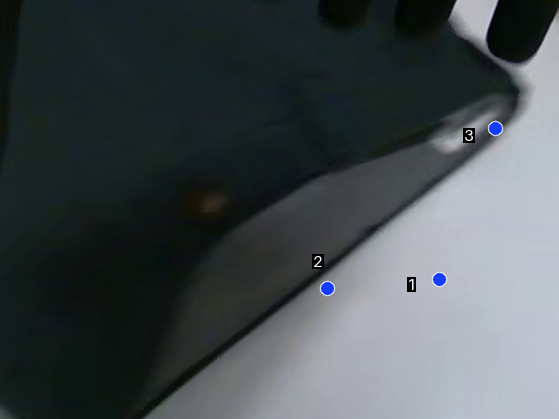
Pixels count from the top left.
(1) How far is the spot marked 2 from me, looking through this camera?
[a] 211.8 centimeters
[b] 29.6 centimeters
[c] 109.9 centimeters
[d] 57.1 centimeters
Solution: b
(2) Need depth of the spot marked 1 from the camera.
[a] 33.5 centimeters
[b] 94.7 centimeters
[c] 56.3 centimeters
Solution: a
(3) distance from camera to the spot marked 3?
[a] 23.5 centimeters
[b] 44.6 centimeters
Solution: b
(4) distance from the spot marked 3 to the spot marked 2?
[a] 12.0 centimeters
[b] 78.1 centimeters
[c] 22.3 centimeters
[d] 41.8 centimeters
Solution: c
